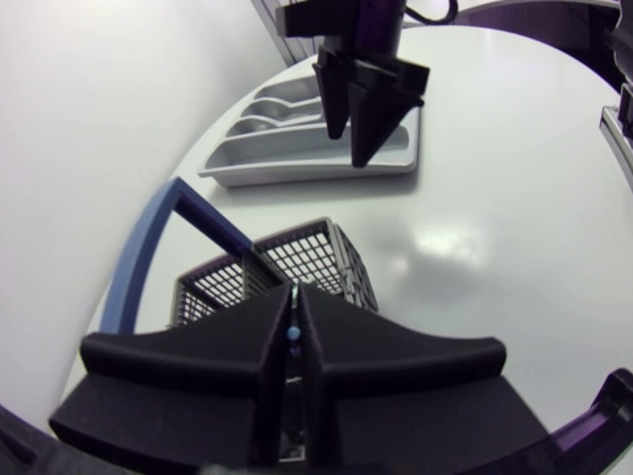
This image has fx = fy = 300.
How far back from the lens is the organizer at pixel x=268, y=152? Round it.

Roughly 20 in from the viewpoint.

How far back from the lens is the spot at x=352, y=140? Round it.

Roughly 9 in from the viewpoint.

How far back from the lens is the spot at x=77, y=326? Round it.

Roughly 18 in from the viewpoint.

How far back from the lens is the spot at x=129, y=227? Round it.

Roughly 23 in from the viewpoint.

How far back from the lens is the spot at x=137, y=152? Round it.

Roughly 23 in from the viewpoint.

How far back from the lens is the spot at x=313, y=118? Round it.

Roughly 20 in from the viewpoint.

